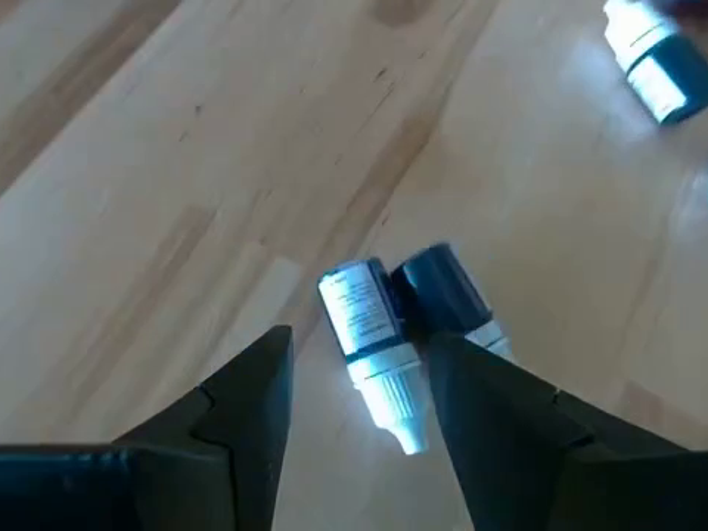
How far away does the white-capped bottle located at (370, 339) sit from the point where this was shot? Answer in cm. No need to be exact. 12 cm
Depth of the spot at (559, 429) from the viewer? Answer in cm. No need to be exact. 6 cm
Of the two, the spot at (362, 67) and the spot at (559, 502), which one is farther back? The spot at (362, 67)
What's the camera depth reading for the spot at (39, 152)? Answer in cm. No need to be exact. 14 cm
what depth is the spot at (655, 53) at
Answer in cm. No need to be exact. 17 cm
